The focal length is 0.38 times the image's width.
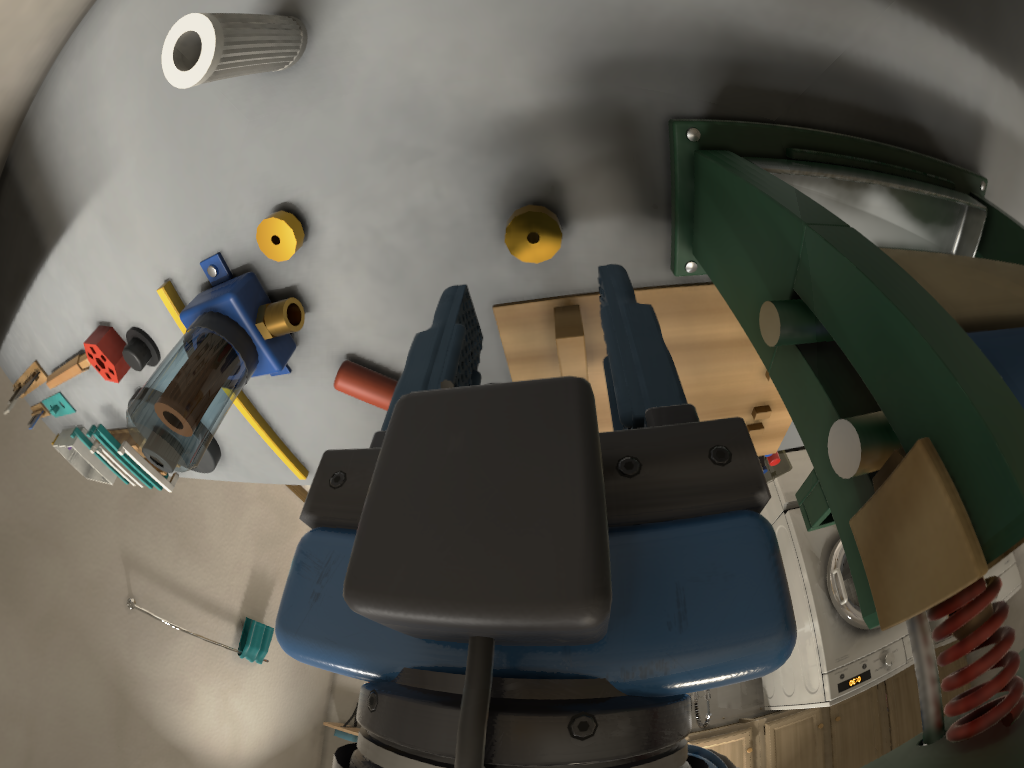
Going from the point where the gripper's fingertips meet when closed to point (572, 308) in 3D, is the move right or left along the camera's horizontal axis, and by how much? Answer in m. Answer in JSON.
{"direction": "right", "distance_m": 0.026}

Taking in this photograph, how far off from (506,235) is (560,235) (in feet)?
0.090

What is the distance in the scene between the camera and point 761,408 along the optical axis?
28.2 centimetres

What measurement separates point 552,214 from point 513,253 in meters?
0.029

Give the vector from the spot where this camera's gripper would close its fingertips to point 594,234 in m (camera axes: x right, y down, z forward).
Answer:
(0.036, -0.050, 0.046)

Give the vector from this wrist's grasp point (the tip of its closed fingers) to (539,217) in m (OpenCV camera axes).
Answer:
(0.004, -0.050, 0.026)

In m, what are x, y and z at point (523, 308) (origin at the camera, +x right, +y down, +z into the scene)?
(0.007, -0.046, 0.234)

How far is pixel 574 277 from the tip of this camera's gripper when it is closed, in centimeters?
7.8

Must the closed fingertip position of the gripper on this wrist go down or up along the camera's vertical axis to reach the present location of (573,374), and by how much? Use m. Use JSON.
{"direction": "down", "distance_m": 0.027}

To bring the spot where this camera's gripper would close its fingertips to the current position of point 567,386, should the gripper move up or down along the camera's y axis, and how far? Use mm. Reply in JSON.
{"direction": "down", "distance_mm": 33}

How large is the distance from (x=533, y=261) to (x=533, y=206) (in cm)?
2.9

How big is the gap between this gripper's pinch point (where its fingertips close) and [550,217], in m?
0.057

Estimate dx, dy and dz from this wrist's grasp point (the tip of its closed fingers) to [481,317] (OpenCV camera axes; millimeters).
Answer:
(-29, -10, 90)

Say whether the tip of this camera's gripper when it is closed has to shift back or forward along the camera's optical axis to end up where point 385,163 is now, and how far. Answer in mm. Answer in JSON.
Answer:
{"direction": "forward", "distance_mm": 20}

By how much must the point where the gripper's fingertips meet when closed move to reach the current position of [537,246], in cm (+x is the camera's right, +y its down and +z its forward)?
(0.3, -3.8, 3.7)

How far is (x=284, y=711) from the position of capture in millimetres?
1434

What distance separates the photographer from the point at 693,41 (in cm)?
11.9

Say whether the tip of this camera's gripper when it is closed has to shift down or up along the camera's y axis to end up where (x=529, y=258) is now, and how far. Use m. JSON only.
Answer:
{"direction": "up", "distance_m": 0.033}

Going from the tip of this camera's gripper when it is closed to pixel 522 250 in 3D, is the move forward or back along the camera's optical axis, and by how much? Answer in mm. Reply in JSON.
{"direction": "forward", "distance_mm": 40}

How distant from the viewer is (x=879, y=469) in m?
0.062
